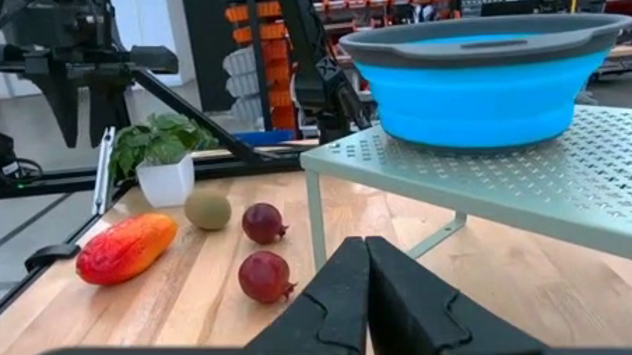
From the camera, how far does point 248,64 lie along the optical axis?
279.8cm

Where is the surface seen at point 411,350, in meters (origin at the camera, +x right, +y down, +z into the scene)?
(0.014, 0.026, 0.068)

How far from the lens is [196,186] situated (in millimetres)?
752

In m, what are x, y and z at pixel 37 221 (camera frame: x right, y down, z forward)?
(-1.745, 0.276, 2.813)

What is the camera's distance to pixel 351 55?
314 millimetres

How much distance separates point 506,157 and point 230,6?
2.623 metres

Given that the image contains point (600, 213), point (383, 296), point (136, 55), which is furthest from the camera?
point (136, 55)

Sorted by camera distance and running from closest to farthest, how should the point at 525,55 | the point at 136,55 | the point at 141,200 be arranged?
the point at 525,55 → the point at 136,55 → the point at 141,200

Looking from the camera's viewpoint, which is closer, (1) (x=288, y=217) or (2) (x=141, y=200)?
(1) (x=288, y=217)

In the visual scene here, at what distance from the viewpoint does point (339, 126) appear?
0.757 meters

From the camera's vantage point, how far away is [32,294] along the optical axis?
1.589 feet

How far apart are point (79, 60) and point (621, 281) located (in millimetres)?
544

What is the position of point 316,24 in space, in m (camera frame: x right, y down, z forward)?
(0.001, -0.234, 0.692)

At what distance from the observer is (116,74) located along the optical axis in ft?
1.474

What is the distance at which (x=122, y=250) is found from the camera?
48.0cm

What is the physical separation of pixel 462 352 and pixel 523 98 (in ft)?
0.809

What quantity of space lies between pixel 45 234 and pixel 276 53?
5.614 feet

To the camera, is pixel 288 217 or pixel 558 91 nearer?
pixel 558 91

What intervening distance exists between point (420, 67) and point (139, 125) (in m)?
0.494

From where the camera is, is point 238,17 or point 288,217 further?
point 238,17

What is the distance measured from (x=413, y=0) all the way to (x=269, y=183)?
1.803 meters

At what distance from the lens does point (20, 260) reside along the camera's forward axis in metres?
2.311

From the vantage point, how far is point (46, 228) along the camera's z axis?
270.1 centimetres
